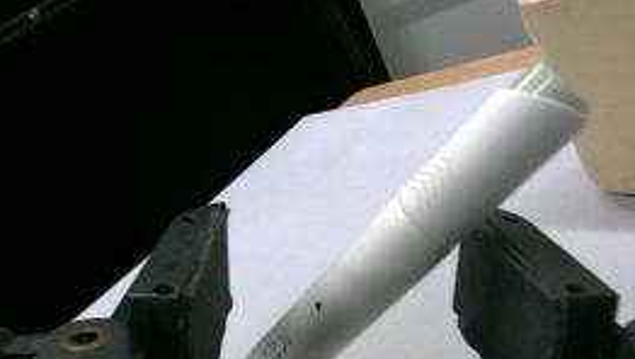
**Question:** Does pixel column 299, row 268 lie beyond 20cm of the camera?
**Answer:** yes

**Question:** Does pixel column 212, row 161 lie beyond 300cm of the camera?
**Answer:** no

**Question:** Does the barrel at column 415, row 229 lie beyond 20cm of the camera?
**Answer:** no

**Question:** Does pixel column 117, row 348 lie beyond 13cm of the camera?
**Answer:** no

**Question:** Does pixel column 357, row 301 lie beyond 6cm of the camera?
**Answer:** yes

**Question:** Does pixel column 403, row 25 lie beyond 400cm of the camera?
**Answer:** no

